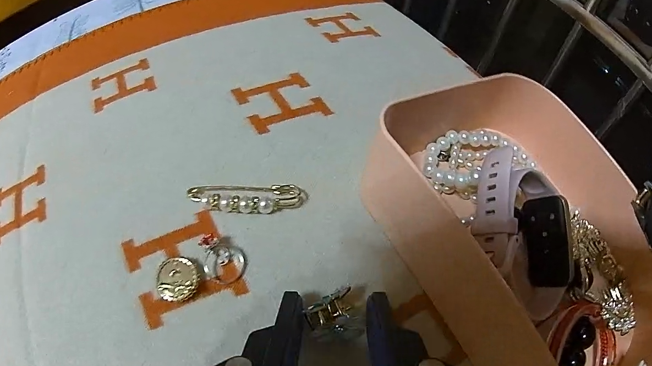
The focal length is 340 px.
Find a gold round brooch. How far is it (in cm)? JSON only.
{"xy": [177, 280], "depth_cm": 12.9}
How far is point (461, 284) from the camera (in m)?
0.115
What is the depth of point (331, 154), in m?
0.172
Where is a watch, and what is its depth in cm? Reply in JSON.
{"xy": [540, 236], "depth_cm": 13.7}
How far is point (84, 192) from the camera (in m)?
0.145
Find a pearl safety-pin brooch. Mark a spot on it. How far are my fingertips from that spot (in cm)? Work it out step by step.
Where the fingertips would meet: pixel (328, 306), depth ≈ 13.1 cm
Pearl safety-pin brooch: pixel (248, 199), depth ≈ 15.1 cm
Forward = object depth - fingertip depth = 15.1 - 13.1 = 2.0 cm
Right of the fingertips ≈ -3.6 cm
Down from the fingertips ≈ -4.3 cm
Straight-line distance = sqrt(forward^2 + right^2 + down^2) = sqrt(2.0^2 + (-3.6)^2 + (-4.3)^2) = 6.0 cm
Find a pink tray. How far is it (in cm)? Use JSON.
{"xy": [386, 198], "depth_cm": 13.8}
